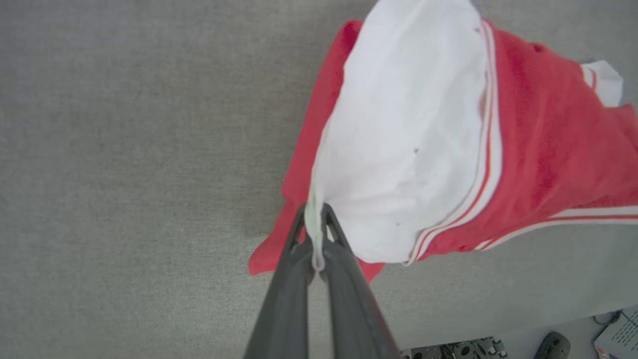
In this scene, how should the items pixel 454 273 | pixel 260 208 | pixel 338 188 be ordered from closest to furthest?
pixel 338 188, pixel 260 208, pixel 454 273

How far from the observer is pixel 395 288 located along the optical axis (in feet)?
0.658

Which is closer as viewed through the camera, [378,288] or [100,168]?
[100,168]

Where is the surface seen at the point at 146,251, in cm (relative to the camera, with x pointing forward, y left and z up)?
(16.1, 11.6, -5.3)

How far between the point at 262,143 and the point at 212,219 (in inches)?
2.41

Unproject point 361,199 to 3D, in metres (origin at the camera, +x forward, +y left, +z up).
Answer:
(0.139, -0.024, -0.015)

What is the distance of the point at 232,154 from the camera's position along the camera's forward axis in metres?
0.156

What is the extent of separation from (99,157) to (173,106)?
2.20 inches

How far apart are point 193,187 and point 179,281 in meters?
0.072

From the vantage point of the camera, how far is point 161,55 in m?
0.142

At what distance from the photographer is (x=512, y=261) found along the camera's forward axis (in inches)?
8.32

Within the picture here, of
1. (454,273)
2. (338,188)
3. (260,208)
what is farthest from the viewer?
(454,273)

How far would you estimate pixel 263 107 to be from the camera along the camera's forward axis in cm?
15.4

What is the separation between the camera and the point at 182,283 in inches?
6.76

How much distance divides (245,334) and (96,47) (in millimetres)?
225

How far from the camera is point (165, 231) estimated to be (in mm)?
160

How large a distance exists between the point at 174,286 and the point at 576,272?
36.6 centimetres

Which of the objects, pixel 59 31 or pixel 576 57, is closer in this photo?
pixel 59 31

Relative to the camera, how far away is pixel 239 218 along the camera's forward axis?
0.544 ft

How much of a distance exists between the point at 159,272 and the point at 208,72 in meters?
0.139

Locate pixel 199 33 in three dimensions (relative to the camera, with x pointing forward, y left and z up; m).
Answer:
(0.143, 0.071, 0.084)

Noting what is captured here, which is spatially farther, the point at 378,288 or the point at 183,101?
the point at 378,288

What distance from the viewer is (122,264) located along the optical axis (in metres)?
0.161
